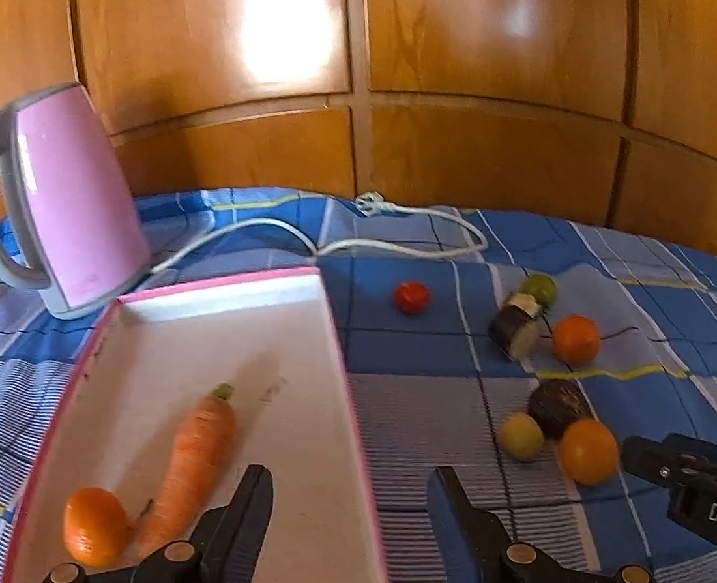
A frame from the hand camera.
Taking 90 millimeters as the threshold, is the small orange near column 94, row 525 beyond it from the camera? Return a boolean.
True
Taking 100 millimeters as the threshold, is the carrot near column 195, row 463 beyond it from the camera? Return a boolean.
True
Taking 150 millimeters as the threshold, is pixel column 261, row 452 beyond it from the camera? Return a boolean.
True
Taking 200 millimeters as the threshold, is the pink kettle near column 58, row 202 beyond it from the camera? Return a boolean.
True
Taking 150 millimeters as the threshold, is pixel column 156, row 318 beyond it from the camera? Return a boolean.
True
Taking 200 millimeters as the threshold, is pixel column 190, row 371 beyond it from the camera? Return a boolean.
True
